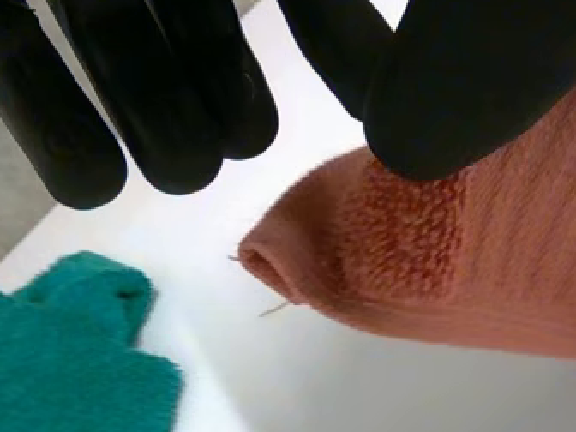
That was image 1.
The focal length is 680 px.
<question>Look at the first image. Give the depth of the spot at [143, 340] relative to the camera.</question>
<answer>31.3 cm</answer>
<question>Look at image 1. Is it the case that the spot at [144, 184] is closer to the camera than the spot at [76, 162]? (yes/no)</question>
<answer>no</answer>
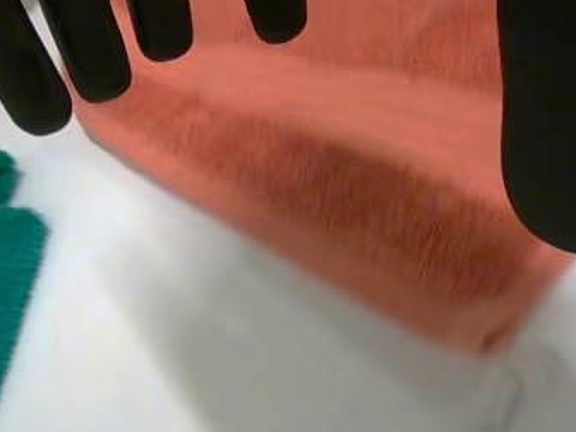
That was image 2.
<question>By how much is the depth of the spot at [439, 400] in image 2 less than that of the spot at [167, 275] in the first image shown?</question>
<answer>17.6 cm</answer>
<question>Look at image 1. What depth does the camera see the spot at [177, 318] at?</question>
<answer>31.0 cm</answer>
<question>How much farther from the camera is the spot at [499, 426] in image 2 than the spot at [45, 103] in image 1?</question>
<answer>3.8 cm</answer>
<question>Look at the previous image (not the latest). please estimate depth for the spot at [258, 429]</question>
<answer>23.3 cm</answer>
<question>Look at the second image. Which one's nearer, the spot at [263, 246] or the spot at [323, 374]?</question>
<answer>the spot at [323, 374]</answer>
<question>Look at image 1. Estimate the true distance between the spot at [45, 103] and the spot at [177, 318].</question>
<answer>20.5 cm</answer>
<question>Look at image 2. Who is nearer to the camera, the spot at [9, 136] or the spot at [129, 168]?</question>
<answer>the spot at [129, 168]</answer>
